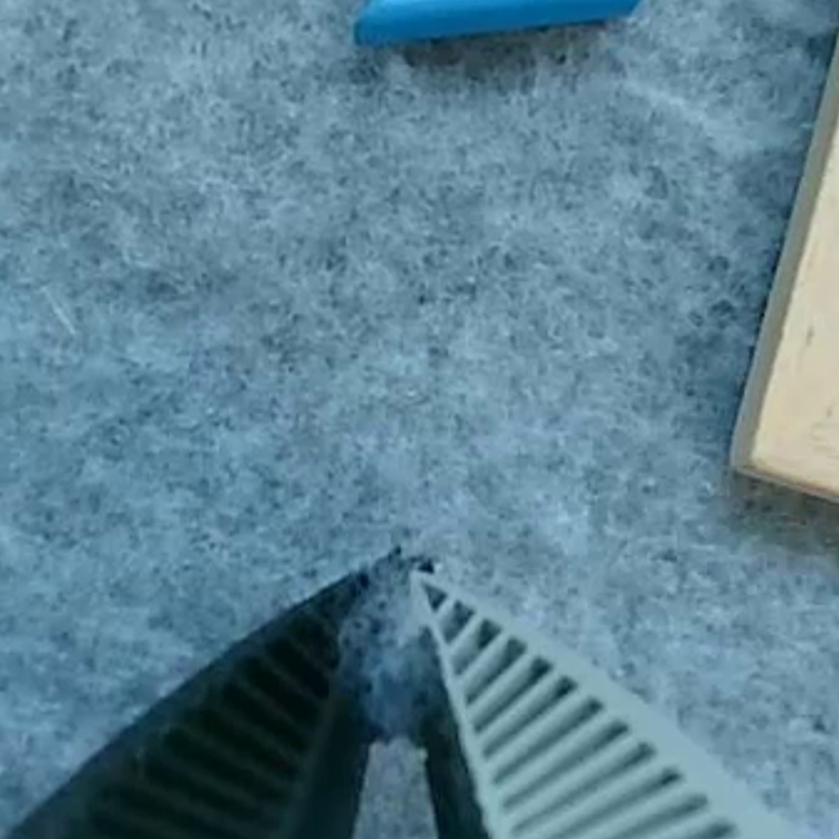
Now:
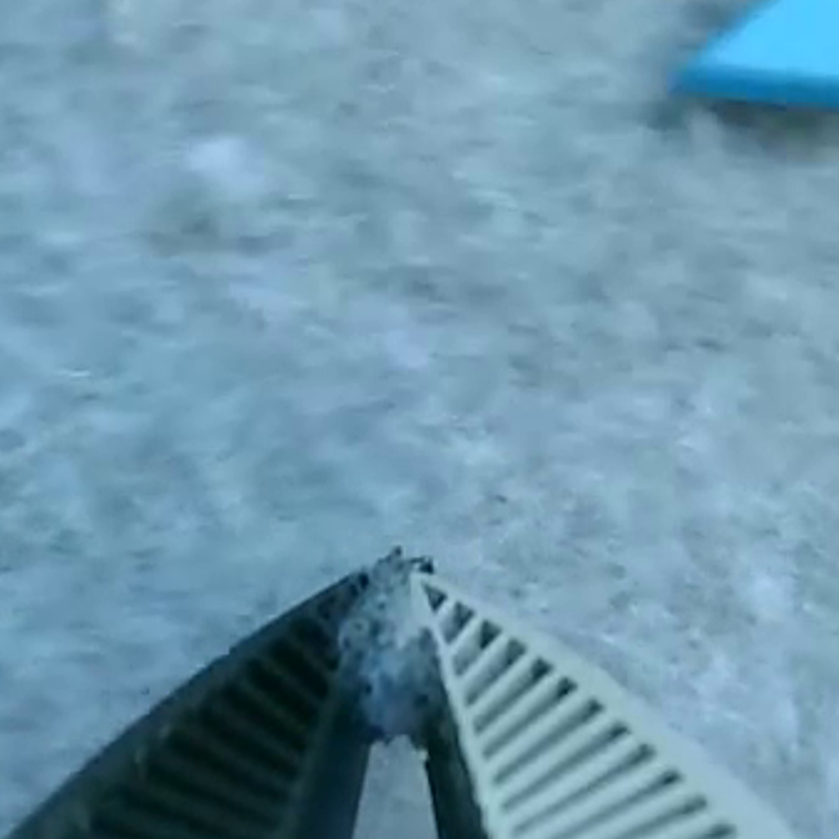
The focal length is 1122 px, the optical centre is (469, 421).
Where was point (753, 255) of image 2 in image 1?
[484, 190]
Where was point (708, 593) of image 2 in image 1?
[506, 536]
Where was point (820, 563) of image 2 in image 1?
[614, 485]
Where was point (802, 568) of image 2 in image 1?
[598, 493]
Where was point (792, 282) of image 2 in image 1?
[530, 210]
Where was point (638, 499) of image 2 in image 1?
[415, 458]
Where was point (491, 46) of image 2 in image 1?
[176, 32]
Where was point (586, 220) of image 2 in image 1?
[308, 189]
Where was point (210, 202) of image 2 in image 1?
out of view
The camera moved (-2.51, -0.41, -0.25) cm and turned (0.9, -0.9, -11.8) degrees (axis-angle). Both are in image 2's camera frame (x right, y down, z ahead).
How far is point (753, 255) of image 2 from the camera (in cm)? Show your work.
Match in image 1: (484, 190)
Lens distortion: small
With the camera's turn undone = (484, 190) rotated by (-0.9, 0.9, 11.8) degrees = (546, 218)
Disparity in x = 546 - 753 = -207 px
Pixels from centre = 546 - 469 = 77 px
Depth = (focal length · move right - pixels from centre · move ahead) / disparity = (1122 · (-2.51) - 77 · (-0.25)) / (-207) = (-2816.22 - (-19.25)) / (-207) = -2796.97 / (-207) = 13.5 cm
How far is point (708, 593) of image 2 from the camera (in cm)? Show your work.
Match in image 1: (506, 536)
Lens distortion: small
With the camera's turn undone = (506, 536) rotated by (-0.9, 0.9, 11.8) degrees = (497, 561)
Disparity in x = 497 - 708 = -211 px
Pixels from centre = 497 - 469 = 28 px
Depth = (focal length · move right - pixels from centre · move ahead) / disparity = (1122 · (-2.51) - 28 · (-0.25)) / (-211) = (-2816.22 - (-7)) / (-211) = -2809.22 / (-211) = 13.3 cm
